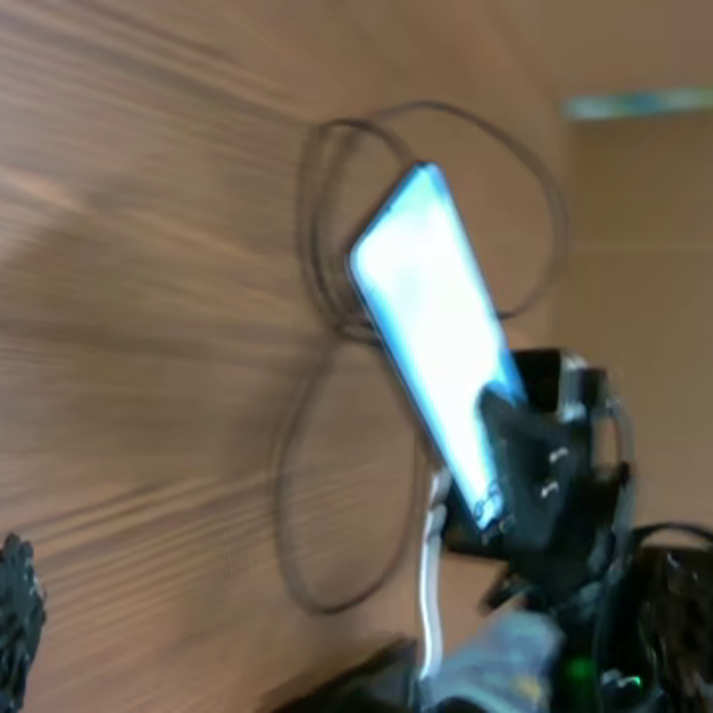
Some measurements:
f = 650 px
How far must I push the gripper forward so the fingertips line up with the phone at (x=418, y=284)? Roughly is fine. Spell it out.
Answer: One hundred seventy-eight millimetres.
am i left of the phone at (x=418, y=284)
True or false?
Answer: True.
